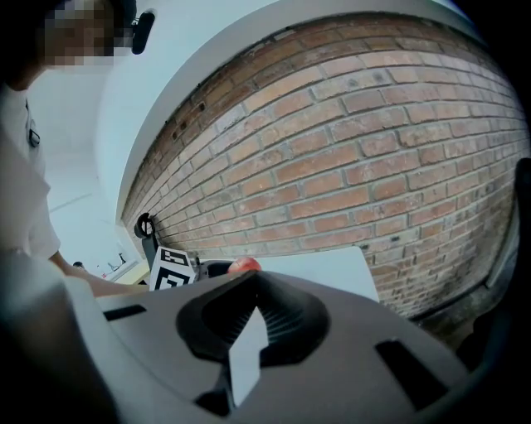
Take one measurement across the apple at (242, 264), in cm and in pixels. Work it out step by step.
Actual span ~ 6.5 cm
Endpoints: (230, 266), (259, 263)
Span in pixels = sqrt((259 - 230)**2 + (266 - 263)**2) = 29 px
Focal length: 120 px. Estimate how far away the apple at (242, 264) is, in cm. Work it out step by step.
Depth = focal length * actual span / span in pixels = 120 * 6.5 / 29 = 26.9 cm
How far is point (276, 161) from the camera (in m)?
0.338
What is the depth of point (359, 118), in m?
0.221
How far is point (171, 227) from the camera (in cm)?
67.2
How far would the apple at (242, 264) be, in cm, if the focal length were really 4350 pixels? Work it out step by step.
Depth = focal length * actual span / span in pixels = 4350 * 6.5 / 29 = 975.0 cm
